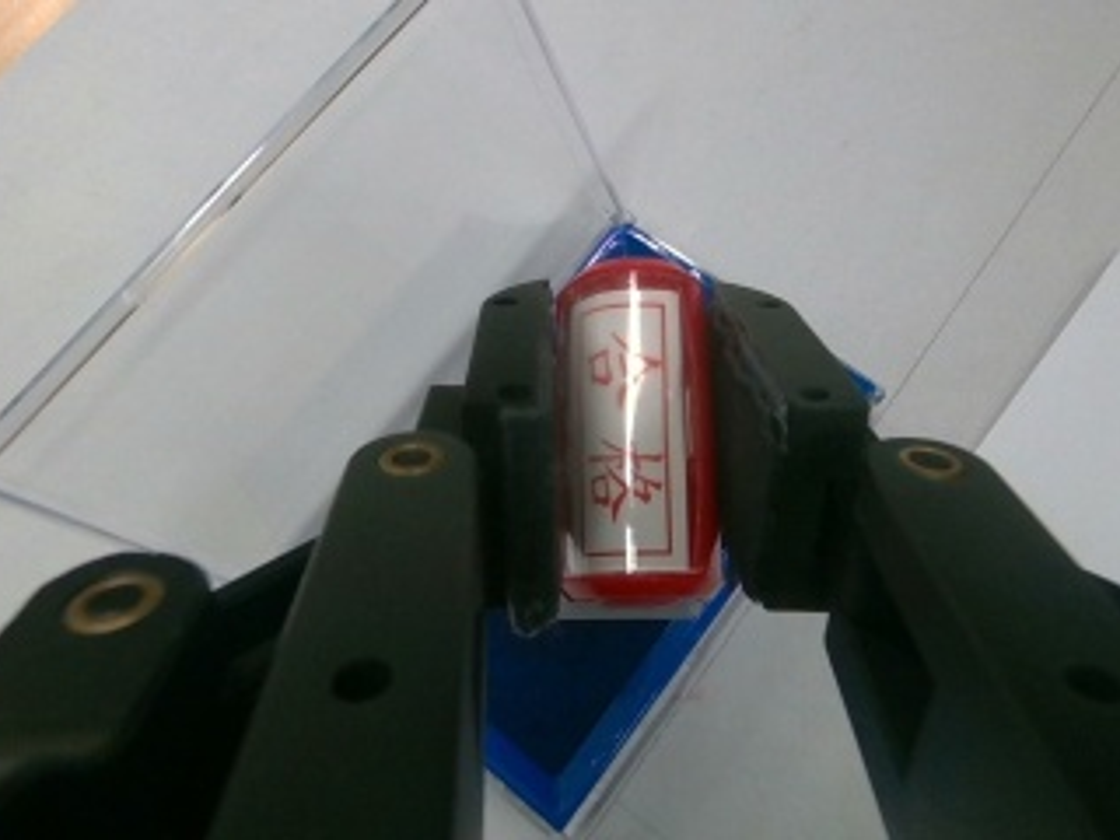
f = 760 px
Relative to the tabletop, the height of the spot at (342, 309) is 0.0 centimeters.
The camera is 20.4 centimeters above the tabletop.
